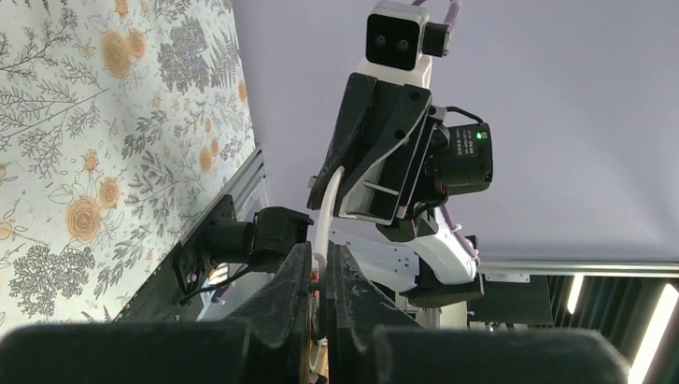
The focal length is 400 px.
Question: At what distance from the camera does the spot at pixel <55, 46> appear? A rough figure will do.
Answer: Around 33 cm.

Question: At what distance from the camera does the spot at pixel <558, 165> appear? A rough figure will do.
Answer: Around 80 cm.

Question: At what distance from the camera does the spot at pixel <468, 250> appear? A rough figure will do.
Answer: Around 57 cm.

